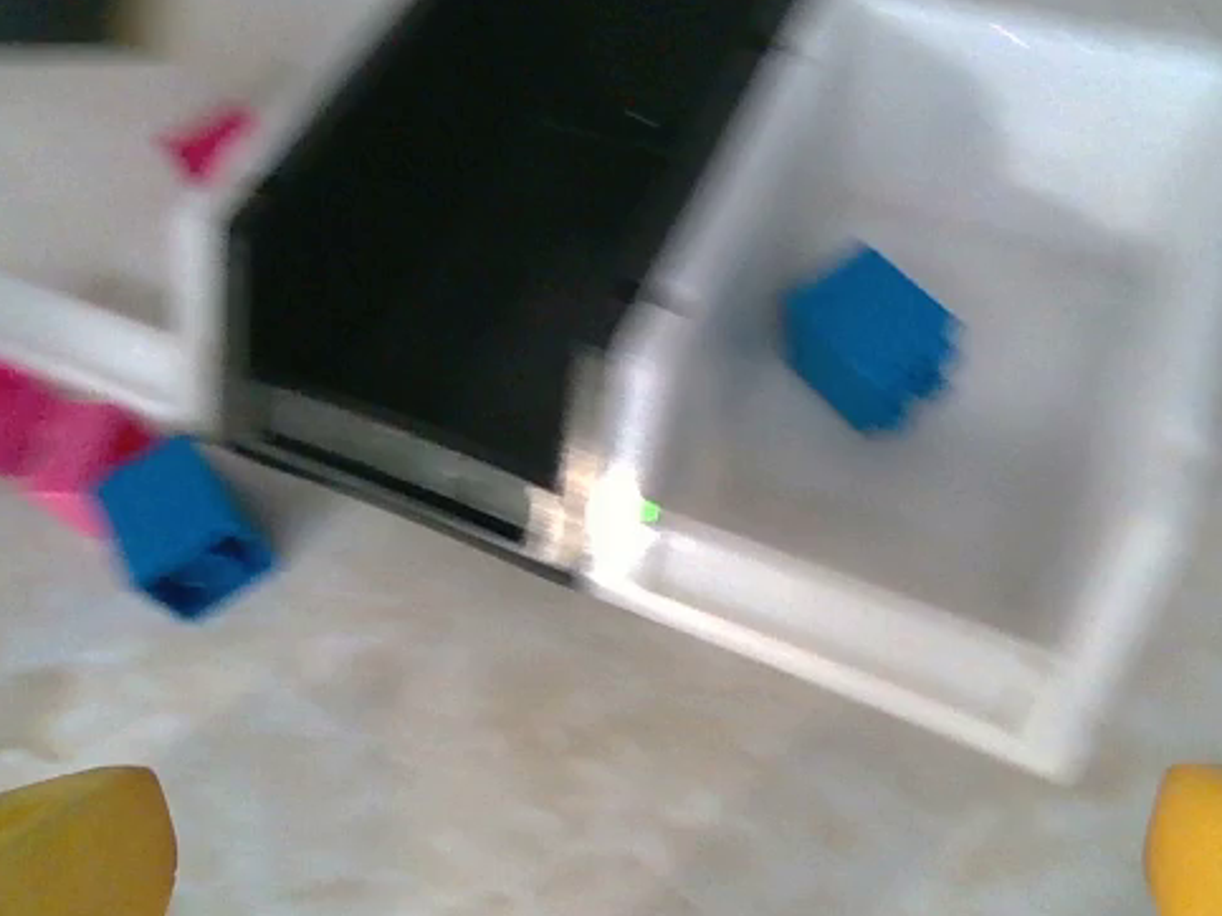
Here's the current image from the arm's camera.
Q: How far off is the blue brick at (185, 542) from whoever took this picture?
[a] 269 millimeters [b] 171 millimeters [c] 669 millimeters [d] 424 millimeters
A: [a]
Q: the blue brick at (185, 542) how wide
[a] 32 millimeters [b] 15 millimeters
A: [a]
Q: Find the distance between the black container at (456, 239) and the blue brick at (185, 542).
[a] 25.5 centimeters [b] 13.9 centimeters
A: [b]
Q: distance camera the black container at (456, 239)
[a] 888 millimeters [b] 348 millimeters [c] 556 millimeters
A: [b]
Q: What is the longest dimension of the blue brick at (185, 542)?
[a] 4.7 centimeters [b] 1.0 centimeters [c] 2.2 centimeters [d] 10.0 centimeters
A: [a]
